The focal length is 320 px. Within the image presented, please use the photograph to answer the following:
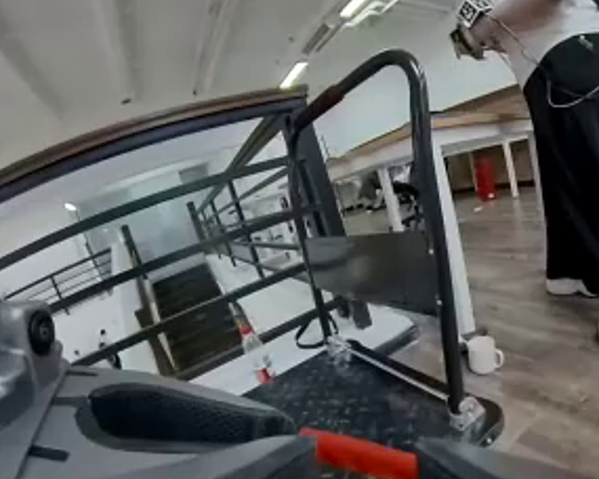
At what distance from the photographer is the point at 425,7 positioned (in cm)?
382.6

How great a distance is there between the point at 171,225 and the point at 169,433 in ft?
23.915

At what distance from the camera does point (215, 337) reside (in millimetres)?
5275

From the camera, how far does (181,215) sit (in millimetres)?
6965

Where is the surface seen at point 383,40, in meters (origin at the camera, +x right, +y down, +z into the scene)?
(1.356, -3.564, 5.180)

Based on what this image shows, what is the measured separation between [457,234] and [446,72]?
4596 mm

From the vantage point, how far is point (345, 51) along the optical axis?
600.8 cm

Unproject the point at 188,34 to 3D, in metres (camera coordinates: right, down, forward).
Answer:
(-1.716, -3.065, 4.464)

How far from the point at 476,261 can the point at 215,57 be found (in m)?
5.050

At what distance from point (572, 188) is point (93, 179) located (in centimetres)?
734.5

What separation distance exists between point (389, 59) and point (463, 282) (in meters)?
0.710

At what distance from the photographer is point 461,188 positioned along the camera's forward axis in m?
4.520

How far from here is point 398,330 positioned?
1.094m

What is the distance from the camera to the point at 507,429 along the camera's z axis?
1.815ft

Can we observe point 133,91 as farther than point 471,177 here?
Yes

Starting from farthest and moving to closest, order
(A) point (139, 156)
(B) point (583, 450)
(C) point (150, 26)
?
1. (A) point (139, 156)
2. (C) point (150, 26)
3. (B) point (583, 450)

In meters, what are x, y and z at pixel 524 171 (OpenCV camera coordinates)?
(2.915, -1.009, 3.587)

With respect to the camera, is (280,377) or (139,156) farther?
(139,156)

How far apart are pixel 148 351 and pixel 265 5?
5.045 metres

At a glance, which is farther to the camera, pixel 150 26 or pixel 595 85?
pixel 150 26

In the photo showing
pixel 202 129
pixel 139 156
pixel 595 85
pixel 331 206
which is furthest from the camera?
pixel 139 156

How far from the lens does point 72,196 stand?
6.125 m

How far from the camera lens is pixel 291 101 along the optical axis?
1.056 metres
